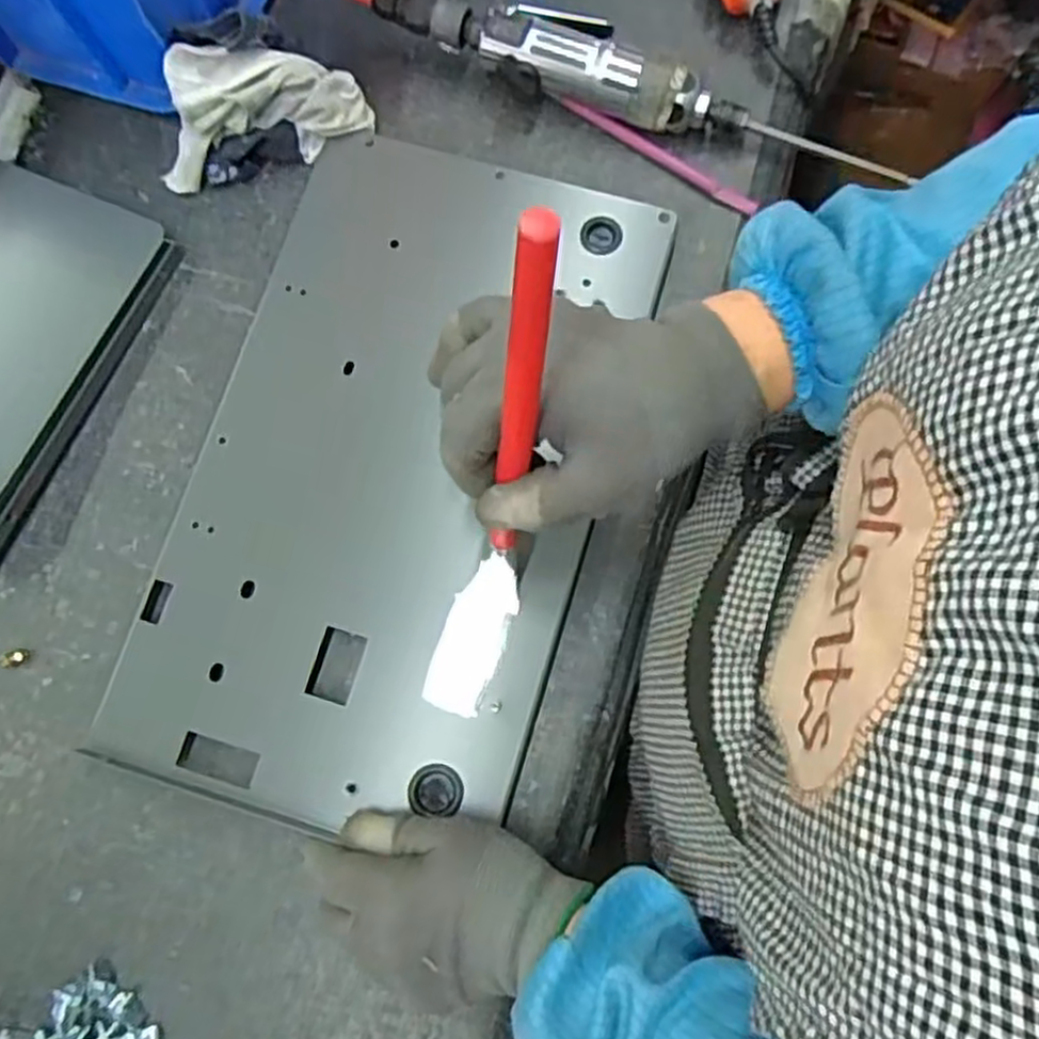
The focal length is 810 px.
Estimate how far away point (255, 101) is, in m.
0.50
